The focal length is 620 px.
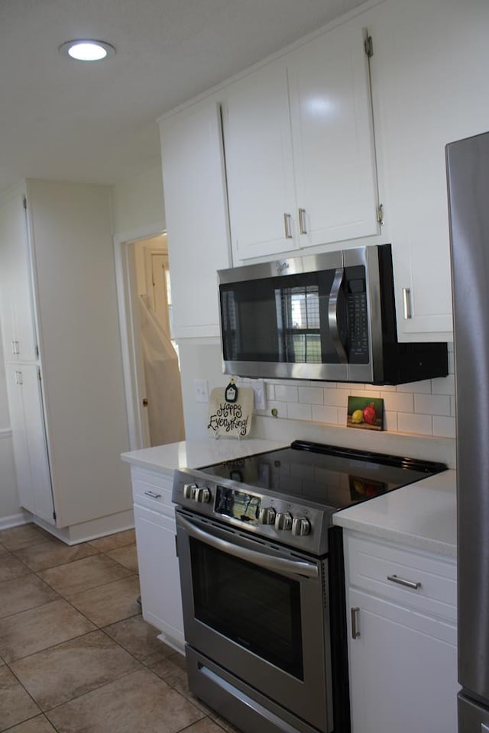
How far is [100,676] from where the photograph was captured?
107 inches

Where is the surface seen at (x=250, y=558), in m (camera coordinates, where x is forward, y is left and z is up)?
(2.11, -0.02, -0.65)

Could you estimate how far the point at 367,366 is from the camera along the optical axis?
6.71 ft

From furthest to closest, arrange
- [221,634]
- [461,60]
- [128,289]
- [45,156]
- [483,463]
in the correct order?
1. [128,289]
2. [45,156]
3. [221,634]
4. [461,60]
5. [483,463]

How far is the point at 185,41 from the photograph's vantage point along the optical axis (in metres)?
2.16

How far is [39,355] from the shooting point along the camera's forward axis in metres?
4.11

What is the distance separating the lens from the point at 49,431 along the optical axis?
13.6 feet

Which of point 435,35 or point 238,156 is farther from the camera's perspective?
point 238,156

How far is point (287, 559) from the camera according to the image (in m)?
1.97

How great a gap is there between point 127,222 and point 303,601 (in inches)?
118

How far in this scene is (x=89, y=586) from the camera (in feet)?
11.9

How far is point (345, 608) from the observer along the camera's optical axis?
1904mm

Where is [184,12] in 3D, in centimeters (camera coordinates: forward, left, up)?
(196, 19, 112)

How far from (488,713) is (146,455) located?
1.92 metres

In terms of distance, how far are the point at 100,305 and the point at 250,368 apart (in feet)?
6.98

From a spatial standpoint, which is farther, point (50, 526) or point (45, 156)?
point (50, 526)

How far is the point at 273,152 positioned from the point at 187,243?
66 cm

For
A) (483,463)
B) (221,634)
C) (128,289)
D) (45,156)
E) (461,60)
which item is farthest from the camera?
(128,289)

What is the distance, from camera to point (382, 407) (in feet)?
8.03

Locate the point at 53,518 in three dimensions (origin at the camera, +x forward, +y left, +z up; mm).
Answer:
(4242, 1304, -1042)

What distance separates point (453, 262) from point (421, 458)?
129 cm

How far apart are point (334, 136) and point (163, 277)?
320 cm

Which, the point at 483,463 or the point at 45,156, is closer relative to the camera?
the point at 483,463
